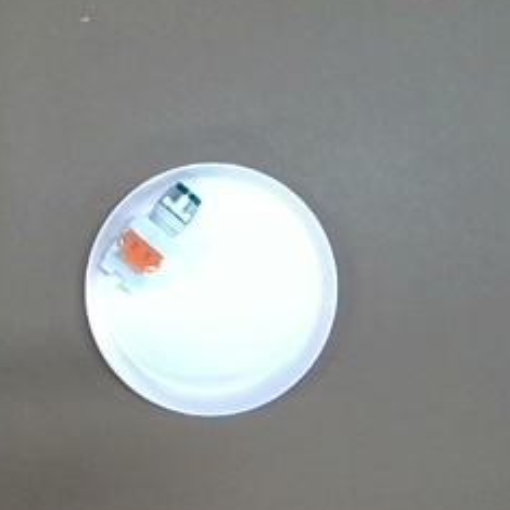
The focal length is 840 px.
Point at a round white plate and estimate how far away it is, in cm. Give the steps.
Position in the image: (227, 325)
Edge pixels: (85, 289), (336, 289)
Size in pixels = 336 − 85 = 251 px
Actual size ≈ 18.4 cm
Distance from the camera = focal length × actual size / size in pixels = 840 × 18.4 / 251 = 61.6 cm
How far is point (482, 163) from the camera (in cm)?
61.1
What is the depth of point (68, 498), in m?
0.65
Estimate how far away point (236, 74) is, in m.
0.61
